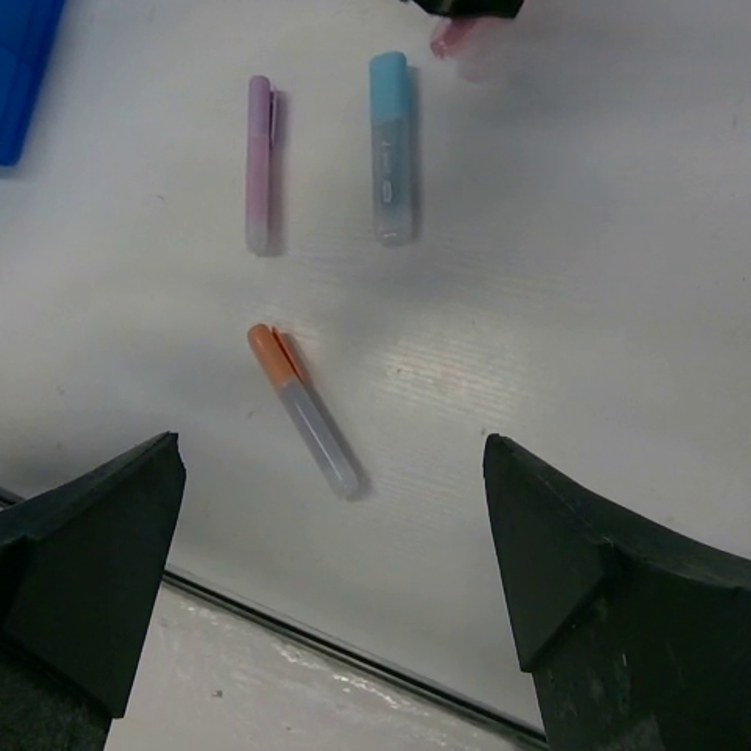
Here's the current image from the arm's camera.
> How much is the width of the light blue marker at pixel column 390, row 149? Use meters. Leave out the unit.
0.022
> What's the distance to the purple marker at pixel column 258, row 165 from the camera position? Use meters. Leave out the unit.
0.395
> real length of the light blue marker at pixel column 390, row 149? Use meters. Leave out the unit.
0.118
